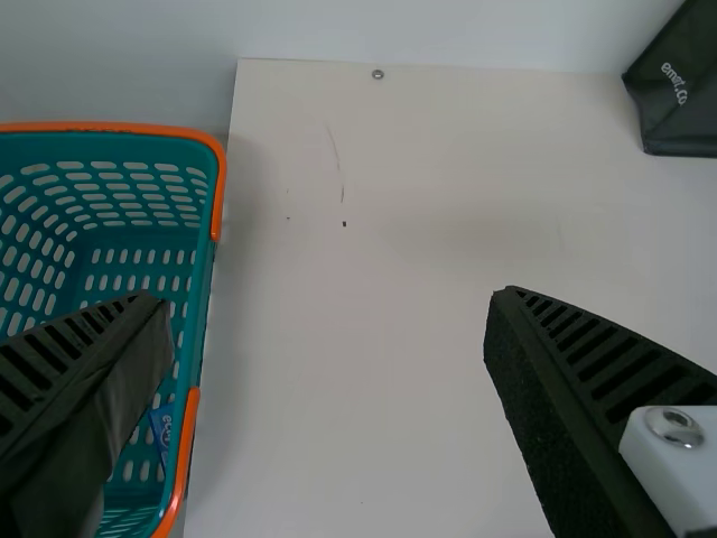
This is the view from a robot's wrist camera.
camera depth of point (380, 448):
37.3cm.
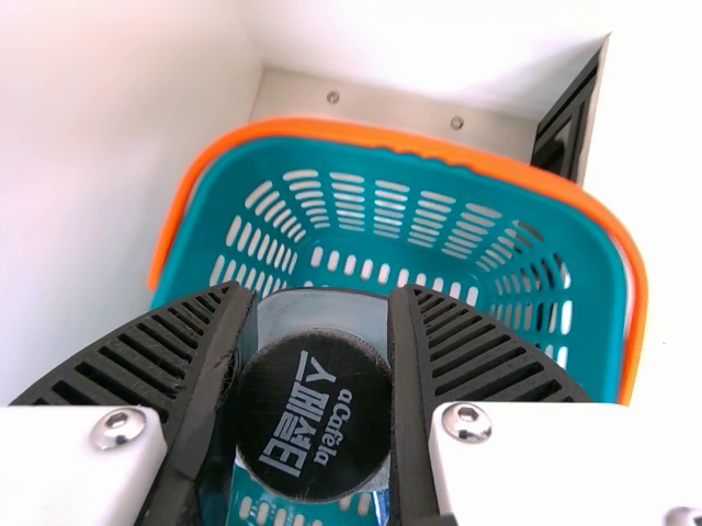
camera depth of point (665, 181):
30.0cm.
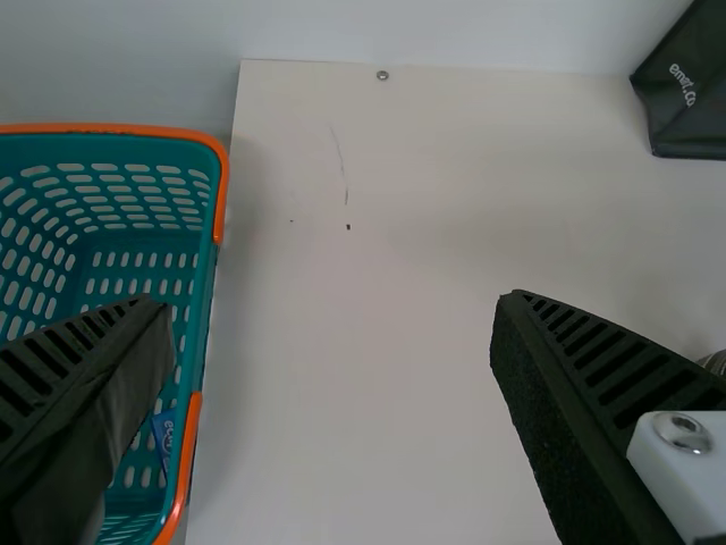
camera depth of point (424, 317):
42.0cm.
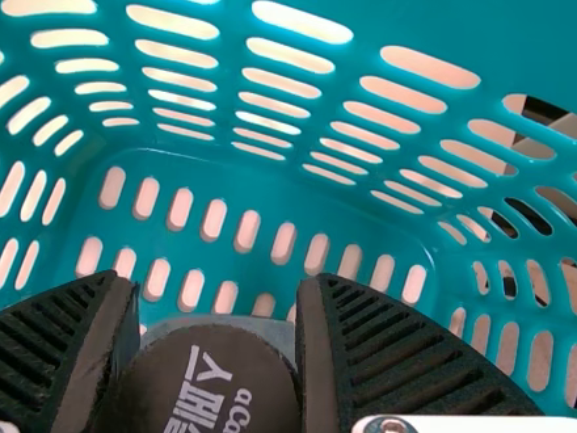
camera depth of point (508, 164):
17.1cm.
